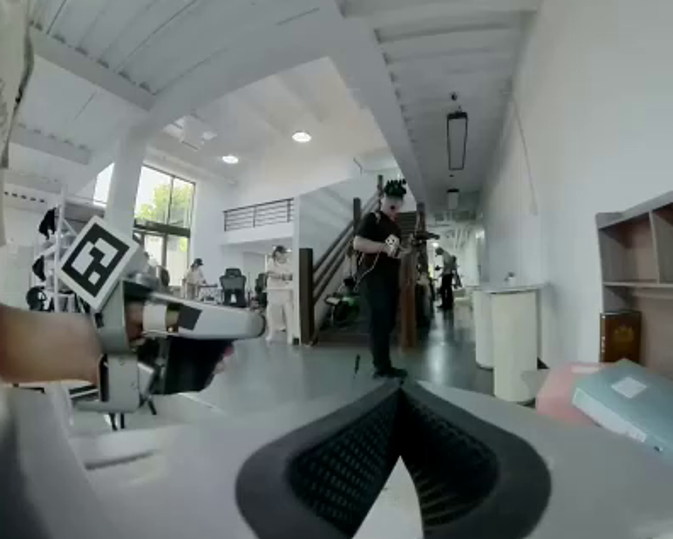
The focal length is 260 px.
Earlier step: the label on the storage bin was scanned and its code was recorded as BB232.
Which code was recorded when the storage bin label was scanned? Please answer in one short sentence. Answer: The recorded code was BB232.
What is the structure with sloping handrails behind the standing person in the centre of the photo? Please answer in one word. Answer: Staircase
What's the z-distance of pixel 507,90 from the camera? Answer: 1.71 m.
Which sits in front relative to the camera, the brown book at 621,335 or pixel 503,339? Answer: The brown book at 621,335.
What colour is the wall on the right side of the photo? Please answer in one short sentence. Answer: The wall on the right side is white.
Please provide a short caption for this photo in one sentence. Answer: A person dressed in dark clothing stands in a bright, white-walled indoor space while a device bearing a black-and-white square marker is visible in the foreground.
